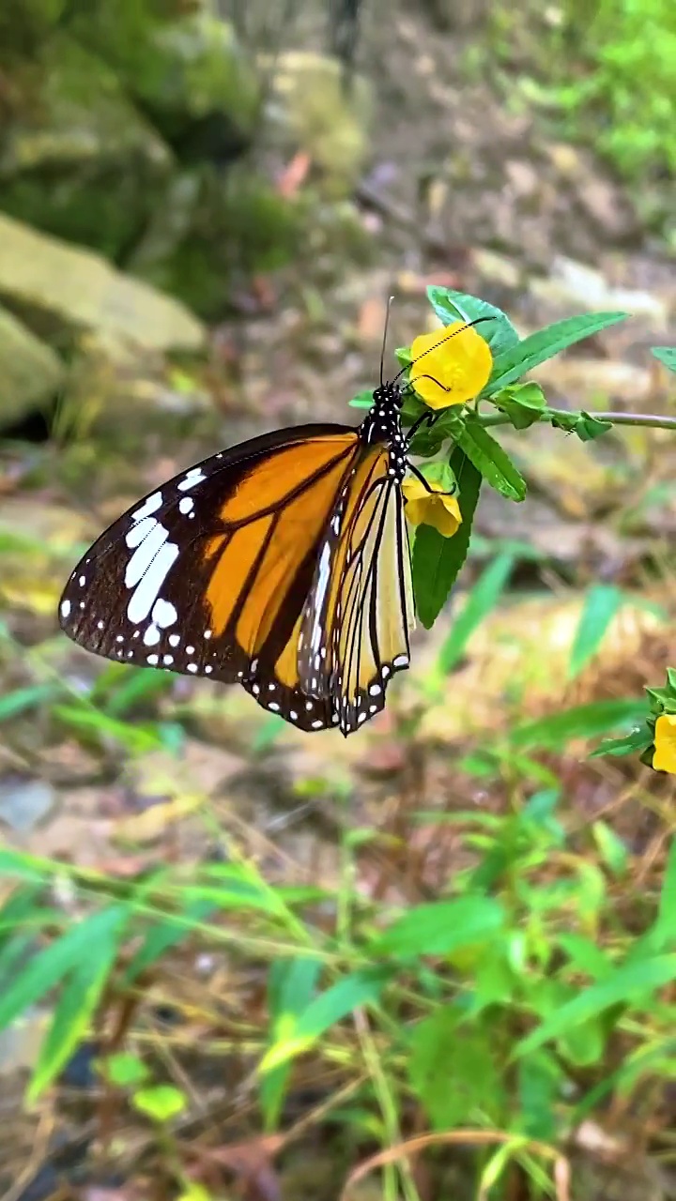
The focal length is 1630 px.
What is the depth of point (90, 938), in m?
0.26
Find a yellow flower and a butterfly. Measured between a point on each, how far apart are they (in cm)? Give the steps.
Yellow flower: at (450, 365), depth ≈ 17.7 cm
Butterfly: at (268, 570), depth ≈ 24.0 cm
Gap in the image plane ≈ 3.1 cm
Depth gap = 24.0 − 17.7 = 6.3 cm
Distance = √(gap in the image plane² + depth gap²) = √(3.1² + 6.3²) = 7.0 cm
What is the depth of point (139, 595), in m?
0.23
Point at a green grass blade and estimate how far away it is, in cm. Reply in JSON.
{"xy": [80, 997], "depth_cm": 26.1}
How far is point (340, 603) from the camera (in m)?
0.24
